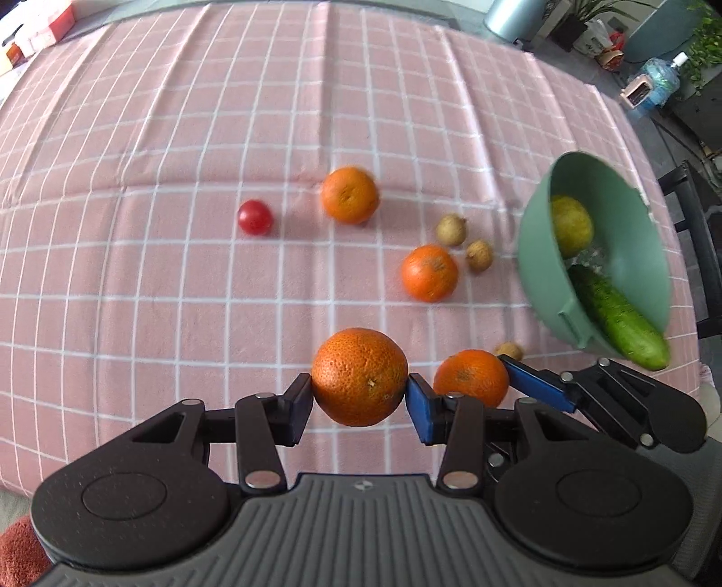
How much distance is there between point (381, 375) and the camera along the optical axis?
0.134m

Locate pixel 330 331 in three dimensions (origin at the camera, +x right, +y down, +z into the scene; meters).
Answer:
(-0.024, 0.022, 0.247)

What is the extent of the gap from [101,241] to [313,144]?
209 millimetres

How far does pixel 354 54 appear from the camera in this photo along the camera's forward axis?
321 mm

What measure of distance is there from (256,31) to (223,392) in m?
0.416

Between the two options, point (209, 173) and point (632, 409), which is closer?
point (632, 409)

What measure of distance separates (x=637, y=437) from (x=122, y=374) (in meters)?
0.333

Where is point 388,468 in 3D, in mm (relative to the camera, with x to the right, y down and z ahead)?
(19, 126, 233)

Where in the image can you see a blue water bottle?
(661,78)

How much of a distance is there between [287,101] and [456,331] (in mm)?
270

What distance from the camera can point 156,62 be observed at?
0.270 m

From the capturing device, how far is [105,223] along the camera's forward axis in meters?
0.225

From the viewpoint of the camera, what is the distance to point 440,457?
0.242 meters

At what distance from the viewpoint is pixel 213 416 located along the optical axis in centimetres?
9.0

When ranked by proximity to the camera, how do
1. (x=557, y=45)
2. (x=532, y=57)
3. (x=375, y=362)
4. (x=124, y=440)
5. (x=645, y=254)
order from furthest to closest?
(x=557, y=45) > (x=532, y=57) > (x=645, y=254) > (x=375, y=362) > (x=124, y=440)

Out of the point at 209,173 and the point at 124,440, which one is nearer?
the point at 124,440

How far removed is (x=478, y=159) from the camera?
12.39 inches

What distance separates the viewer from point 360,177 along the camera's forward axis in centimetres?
23.8
